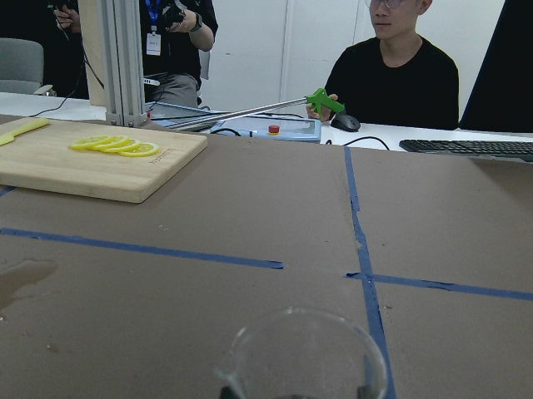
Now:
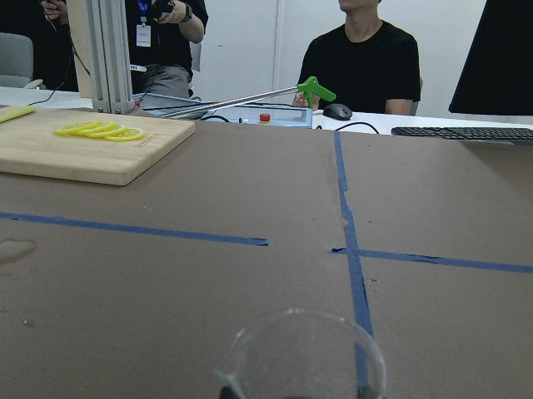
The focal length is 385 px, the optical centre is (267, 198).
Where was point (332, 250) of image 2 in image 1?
[347, 275]
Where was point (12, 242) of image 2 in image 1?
[33, 262]
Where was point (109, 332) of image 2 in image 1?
[131, 358]
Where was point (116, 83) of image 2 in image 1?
[129, 97]
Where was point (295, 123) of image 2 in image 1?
[303, 135]
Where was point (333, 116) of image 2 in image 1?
[341, 128]
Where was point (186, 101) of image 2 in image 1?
[196, 111]
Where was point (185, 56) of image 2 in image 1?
[194, 64]
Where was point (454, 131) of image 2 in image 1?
[462, 145]
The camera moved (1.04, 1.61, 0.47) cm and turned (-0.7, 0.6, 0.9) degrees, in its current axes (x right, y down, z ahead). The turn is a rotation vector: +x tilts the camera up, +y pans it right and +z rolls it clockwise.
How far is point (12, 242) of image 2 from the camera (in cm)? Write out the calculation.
In image 1: (33, 262)
Lens distortion: small
Without the rotation = (33, 262) rotated by (0.7, -0.6, -0.9) degrees = (29, 261)
Disparity in y = 261 - 242 = 19 px
Pixels from centre = 261 - 198 = 63 px
Depth = (focal length * move down - pixels from centre * move ahead) / disparity = (385 * 1.61 - 63 * 0.47) / 19 = (619.85 - 29.61) / 19 = 590.24 / 19 = 31.1 cm
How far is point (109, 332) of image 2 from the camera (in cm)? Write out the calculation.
In image 1: (131, 358)
Lens distortion: small
Without the rotation = (131, 358) rotated by (0.7, -0.6, -0.9) degrees = (130, 355)
Disparity in y = 355 - 332 = 23 px
Pixels from centre = 355 - 198 = 157 px
Depth = (focal length * move down - pixels from centre * move ahead) / disparity = (385 * 1.61 - 157 * 0.47) / 23 = (619.85 - 73.79) / 23 = 546.06 / 23 = 23.7 cm
